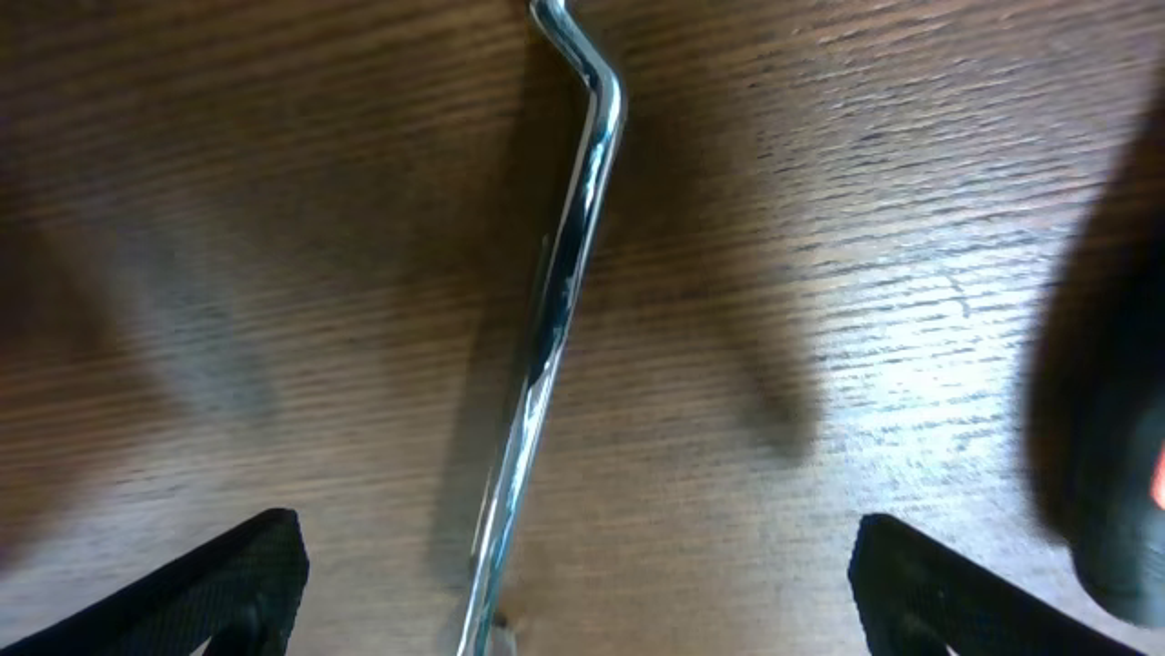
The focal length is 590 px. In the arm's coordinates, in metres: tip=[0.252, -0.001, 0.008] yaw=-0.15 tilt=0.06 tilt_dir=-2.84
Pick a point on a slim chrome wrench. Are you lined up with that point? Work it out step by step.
Slim chrome wrench: pixel (565, 263)
Going straight down, the gripper lands at: (583, 461)
Error right in the picture: about -0.003 m
Error up in the picture: about 0.041 m
Picture right, in the arm's axes = (cos(yaw), sin(yaw)) = (cos(-0.15), sin(-0.15)) = (0.989, -0.149)
Picture up, in the arm's axes = (-sin(yaw), cos(yaw)) = (0.149, 0.989)
Move = error right * picture right + error up * picture up = -0.003 * (0.989, -0.149) + 0.041 * (0.149, 0.989) = (0.003, 0.041) m
New position = tip + move = (0.252, -0.001) + (0.003, 0.041) = (0.255, 0.040) m
Distance to move = sqrt(0.003^2 + 0.041^2) = 0.041 m
Lined up (within 0.02 m)? 0.041 >= 0.02, so no
